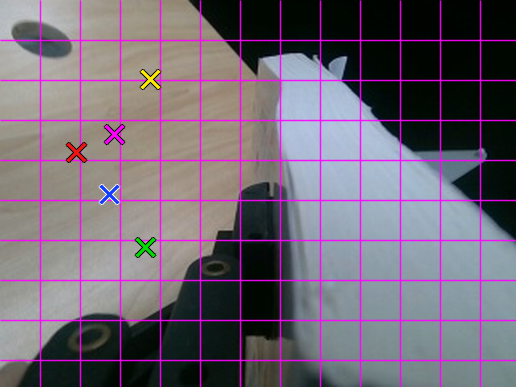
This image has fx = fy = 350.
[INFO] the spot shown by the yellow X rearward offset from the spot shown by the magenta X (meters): 0.065
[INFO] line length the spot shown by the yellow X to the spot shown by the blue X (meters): 0.163
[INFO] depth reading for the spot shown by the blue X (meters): 0.295
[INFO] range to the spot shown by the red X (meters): 0.300
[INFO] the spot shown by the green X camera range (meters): 0.287
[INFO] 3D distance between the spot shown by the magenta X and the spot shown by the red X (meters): 0.042
